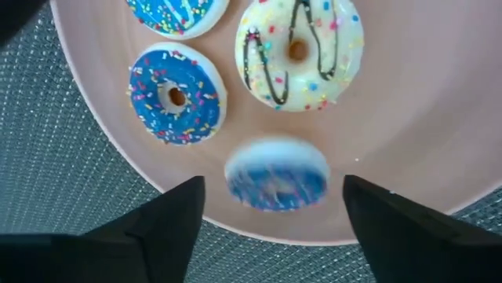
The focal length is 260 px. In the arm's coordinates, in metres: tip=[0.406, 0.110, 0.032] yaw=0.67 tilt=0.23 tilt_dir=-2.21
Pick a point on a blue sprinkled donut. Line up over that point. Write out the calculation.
Blue sprinkled donut: pixel (278, 168)
Going straight down, the gripper lands at: (277, 184)
Gap right in the image ≈ 0.000 m
Gap up in the image ≈ 0.006 m
Image right, in the arm's axes = (cos(yaw), sin(yaw)) = (cos(0.67), sin(0.67)) = (0.784, 0.621)
Image up, in the arm's axes = (-sin(yaw), cos(yaw)) = (-0.621, 0.784)
Move = gap right · image right + gap up · image up = 0.000 · (0.784, 0.621) + 0.006 · (-0.621, 0.784) = (-0.004, 0.005) m
Target = tip + move = (0.406, 0.110) + (-0.004, 0.005) = (0.402, 0.115) m
Distance to move = √((-0.004)² + 0.005²) = 0.006 m
Already lined up (within 0.02 m)? 0.006 < 0.02, so yes
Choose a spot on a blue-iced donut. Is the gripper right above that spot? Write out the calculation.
Blue-iced donut: pixel (171, 67)
Going straight down, the gripper lands at: (277, 184)
Gap right in the image ≈ -0.048 m
Gap up in the image ≈ 0.048 m
Image right, in the arm's axes = (cos(yaw), sin(yaw)) = (cos(0.67), sin(0.67)) = (0.784, 0.621)
Image up, in the arm's axes = (-sin(yaw), cos(yaw)) = (-0.621, 0.784)
Move = gap right · image right + gap up · image up = -0.048 · (0.784, 0.621) + 0.048 · (-0.621, 0.784) = (-0.067, 0.008) m
Target = tip + move = (0.406, 0.110) + (-0.067, 0.008) = (0.339, 0.118) m
Distance to move = √((-0.067)² + 0.008²) = 0.067 m
Lined up (within 0.02 m)? 0.067 ≥ 0.02, so no
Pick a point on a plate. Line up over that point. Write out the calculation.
Plate: pixel (409, 133)
Going straight down, the gripper lands at: (277, 184)
Gap right in the image ≈ 0.056 m
Gap up in the image ≈ 0.021 m
Image right, in the arm's axes = (cos(yaw), sin(yaw)) = (cos(0.67), sin(0.67)) = (0.784, 0.621)
Image up, in the arm's axes = (-sin(yaw), cos(yaw)) = (-0.621, 0.784)
Move = gap right · image right + gap up · image up = 0.056 · (0.784, 0.621) + 0.021 · (-0.621, 0.784) = (0.031, 0.051) m
Target = tip + move = (0.406, 0.110) + (0.031, 0.051) = (0.437, 0.161) m
Distance to move = √(0.031² + 0.051²) = 0.060 m
Already lined up (within 0.02 m)? 0.060 ≥ 0.02, so no
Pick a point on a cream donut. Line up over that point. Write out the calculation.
Cream donut: pixel (300, 39)
Going straight down, the gripper lands at: (277, 184)
Gap right in the image ≈ 0.006 m
Gap up in the image ≈ 0.059 m
Image right, in the arm's axes = (cos(yaw), sin(yaw)) = (cos(0.67), sin(0.67)) = (0.784, 0.621)
Image up, in the arm's axes = (-sin(yaw), cos(yaw)) = (-0.621, 0.784)
Move = gap right · image right + gap up · image up = 0.006 · (0.784, 0.621) + 0.059 · (-0.621, 0.784) = (-0.032, 0.050) m
Target = tip + move = (0.406, 0.110) + (-0.032, 0.050) = (0.374, 0.160) m
Distance to move = √((-0.032)² + 0.050²) = 0.059 m
Already lined up (within 0.02 m)? 0.059 ≥ 0.02, so no
